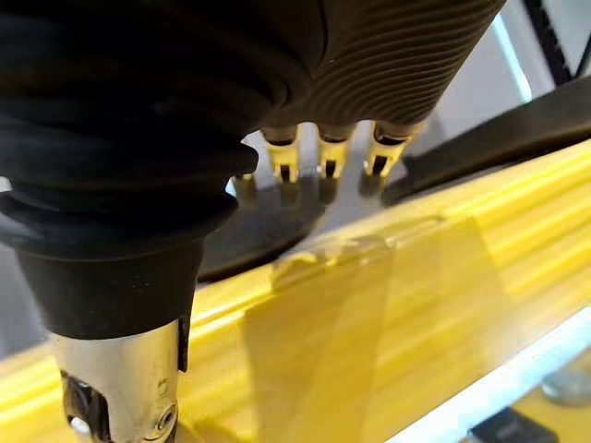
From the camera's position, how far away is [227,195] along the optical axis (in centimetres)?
6.4

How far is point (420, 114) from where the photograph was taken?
9.9 centimetres

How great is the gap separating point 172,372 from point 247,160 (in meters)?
0.066

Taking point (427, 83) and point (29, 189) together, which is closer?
point (29, 189)

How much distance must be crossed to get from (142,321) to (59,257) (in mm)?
23

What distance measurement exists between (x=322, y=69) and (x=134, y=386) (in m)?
0.092

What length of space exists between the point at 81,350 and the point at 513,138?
19.3 centimetres

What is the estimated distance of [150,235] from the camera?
0.166ft

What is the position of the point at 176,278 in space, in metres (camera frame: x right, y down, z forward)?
(-0.025, 0.010, 0.063)

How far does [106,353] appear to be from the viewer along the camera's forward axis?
0.063 m

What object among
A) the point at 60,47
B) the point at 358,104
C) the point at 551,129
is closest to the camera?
the point at 60,47

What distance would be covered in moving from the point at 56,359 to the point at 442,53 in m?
0.120

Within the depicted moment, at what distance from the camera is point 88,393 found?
66 mm

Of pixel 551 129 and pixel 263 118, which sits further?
pixel 551 129

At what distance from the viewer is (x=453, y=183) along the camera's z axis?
140mm

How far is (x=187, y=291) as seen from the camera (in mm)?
70

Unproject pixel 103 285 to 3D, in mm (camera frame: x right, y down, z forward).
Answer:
(-37, 11, 56)

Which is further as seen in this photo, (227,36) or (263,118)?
(263,118)

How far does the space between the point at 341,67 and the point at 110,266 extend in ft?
0.225

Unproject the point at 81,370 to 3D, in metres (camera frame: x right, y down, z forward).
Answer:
(-0.048, 0.032, 0.064)

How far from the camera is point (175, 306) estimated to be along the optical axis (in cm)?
6.8

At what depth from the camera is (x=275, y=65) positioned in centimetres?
5.4

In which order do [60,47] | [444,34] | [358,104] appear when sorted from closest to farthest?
[60,47] < [444,34] < [358,104]
